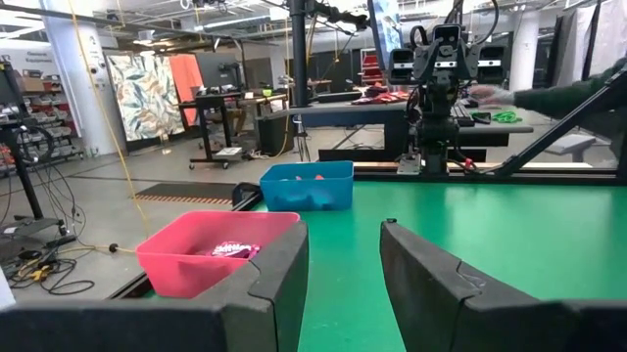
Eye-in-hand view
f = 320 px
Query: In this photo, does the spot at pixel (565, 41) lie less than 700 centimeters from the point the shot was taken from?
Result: yes
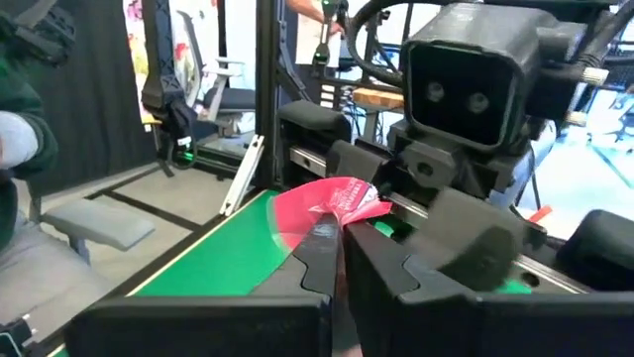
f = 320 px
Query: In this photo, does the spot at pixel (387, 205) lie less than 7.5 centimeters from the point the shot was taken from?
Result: no
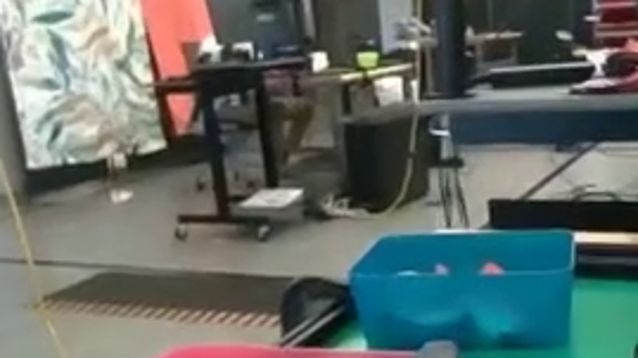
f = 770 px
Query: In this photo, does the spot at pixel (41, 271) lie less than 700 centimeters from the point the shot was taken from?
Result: yes
